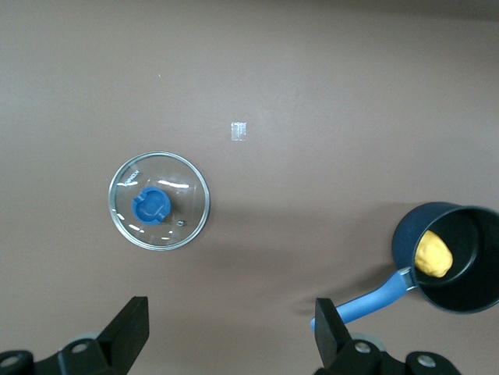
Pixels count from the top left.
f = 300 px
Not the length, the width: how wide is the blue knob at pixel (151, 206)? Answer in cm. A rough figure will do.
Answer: Around 6 centimeters across.
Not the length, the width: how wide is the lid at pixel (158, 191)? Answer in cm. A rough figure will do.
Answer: Around 17 centimeters across.
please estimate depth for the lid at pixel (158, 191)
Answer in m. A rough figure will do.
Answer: The depth is 0.47 meters.
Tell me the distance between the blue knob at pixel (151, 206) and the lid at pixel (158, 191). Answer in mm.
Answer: Around 28 millimeters.
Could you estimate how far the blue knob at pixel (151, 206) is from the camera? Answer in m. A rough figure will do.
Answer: Its depth is about 0.48 meters.
